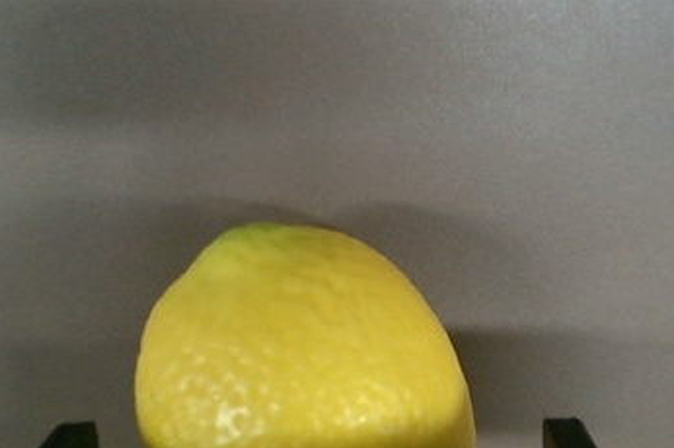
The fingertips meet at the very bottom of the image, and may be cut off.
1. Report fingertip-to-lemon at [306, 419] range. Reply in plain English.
Roughly 4.2 cm.
